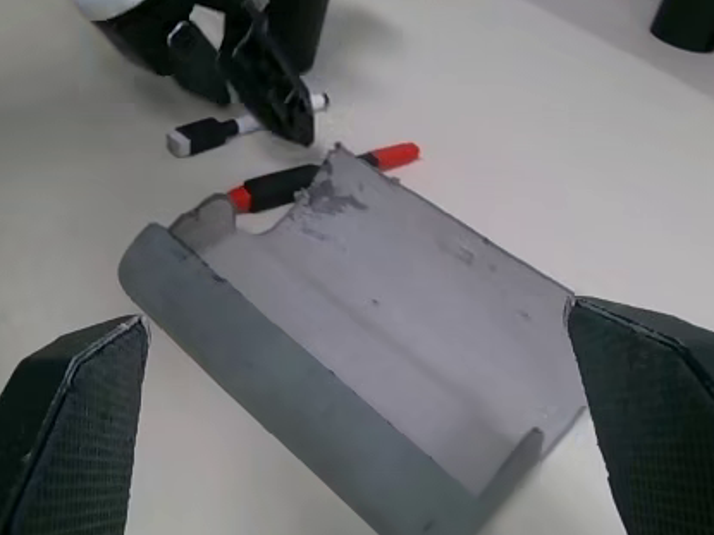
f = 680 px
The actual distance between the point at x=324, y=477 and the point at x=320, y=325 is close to 68 mm.
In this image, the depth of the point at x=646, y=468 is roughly 82 mm.
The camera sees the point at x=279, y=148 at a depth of 368 mm.
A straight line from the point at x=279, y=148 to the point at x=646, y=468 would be 308 mm long.
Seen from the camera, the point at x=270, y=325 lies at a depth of 225 mm.
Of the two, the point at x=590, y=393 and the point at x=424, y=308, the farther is the point at x=424, y=308.
